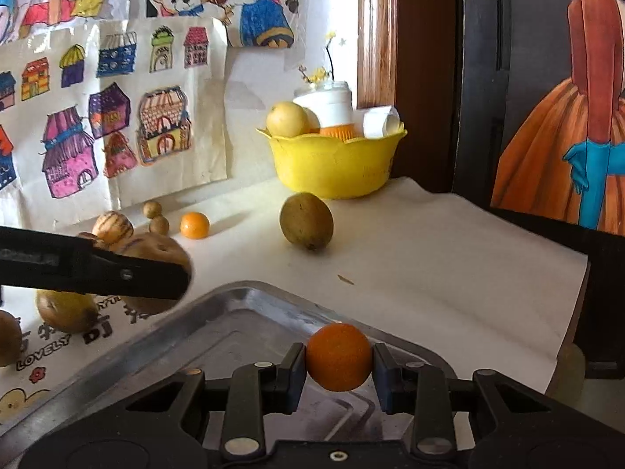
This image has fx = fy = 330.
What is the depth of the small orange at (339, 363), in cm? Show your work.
Physical span ≈ 2.9 cm
Endpoints: (339, 323), (339, 391)
Apparent span = 391 - 323 = 68 px
Distance = focal length · physical span / apparent span = 330 · 2.9 / 68 = 14.1 cm
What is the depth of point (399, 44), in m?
0.423
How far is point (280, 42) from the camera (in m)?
0.426
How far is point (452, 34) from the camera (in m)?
0.505
